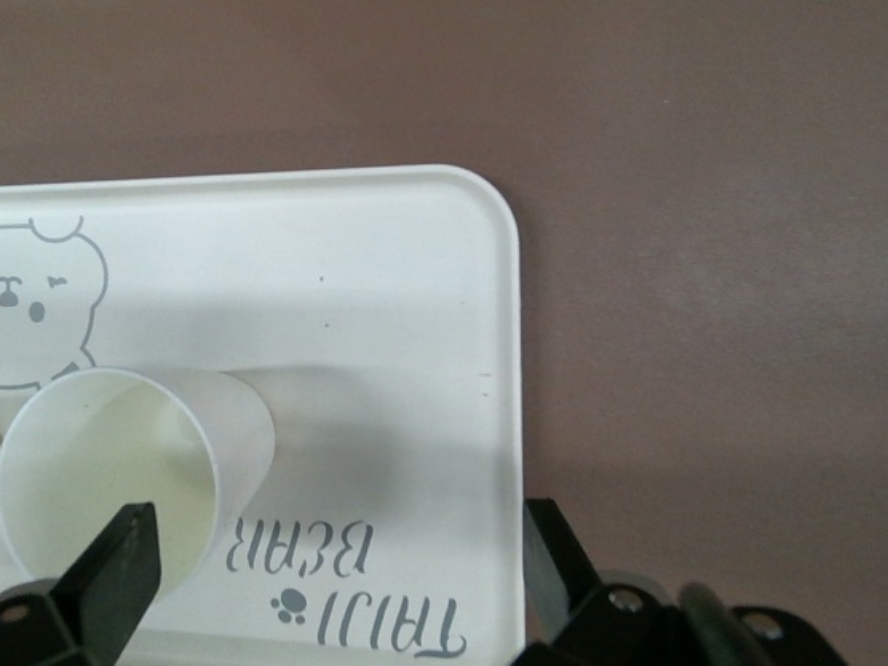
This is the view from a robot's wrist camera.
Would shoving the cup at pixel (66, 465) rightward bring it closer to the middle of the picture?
Yes.

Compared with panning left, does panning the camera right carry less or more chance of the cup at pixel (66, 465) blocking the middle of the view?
Less.

